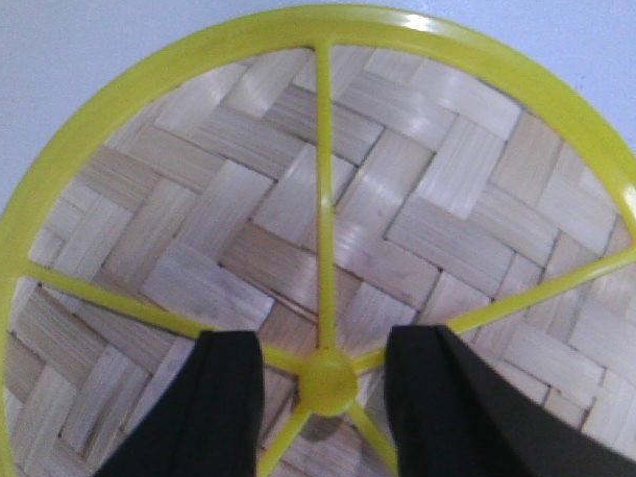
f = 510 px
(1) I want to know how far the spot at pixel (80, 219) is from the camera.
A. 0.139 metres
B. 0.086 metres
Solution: A.
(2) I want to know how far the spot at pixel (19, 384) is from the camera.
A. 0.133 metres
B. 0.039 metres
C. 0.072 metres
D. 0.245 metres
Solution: A.
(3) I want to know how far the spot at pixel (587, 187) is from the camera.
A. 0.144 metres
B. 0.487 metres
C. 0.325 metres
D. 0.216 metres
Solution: A.
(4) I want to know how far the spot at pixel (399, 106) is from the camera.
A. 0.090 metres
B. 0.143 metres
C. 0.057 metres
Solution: B.
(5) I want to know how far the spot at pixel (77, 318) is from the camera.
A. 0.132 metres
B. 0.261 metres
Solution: A.
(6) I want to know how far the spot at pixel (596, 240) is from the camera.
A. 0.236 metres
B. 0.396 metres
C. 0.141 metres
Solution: C.
